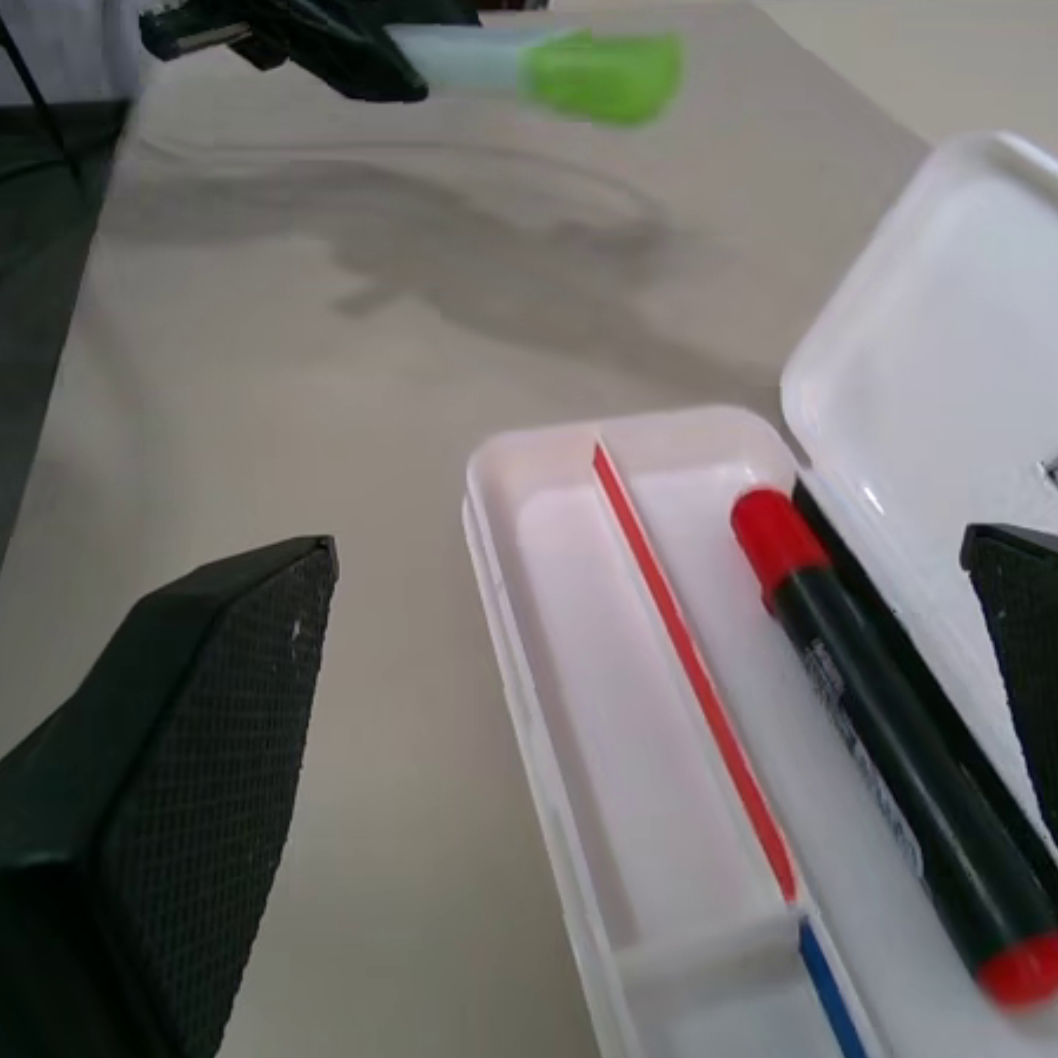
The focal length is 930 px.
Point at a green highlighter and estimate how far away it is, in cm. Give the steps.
Pixel: (620, 81)
Edges: (421, 72), (680, 81)
Size in the image = √((680 − 421)² + (81 − 72)²) = 259 px
True size ≈ 7.6 cm
Distance from the camera = focal length × true size / size in the image = 930 × 7.6 / 259 = 27.3 cm
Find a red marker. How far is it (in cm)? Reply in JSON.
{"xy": [997, 913], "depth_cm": 17.0}
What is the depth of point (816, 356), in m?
0.266
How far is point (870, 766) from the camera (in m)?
0.199
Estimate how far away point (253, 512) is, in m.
0.255
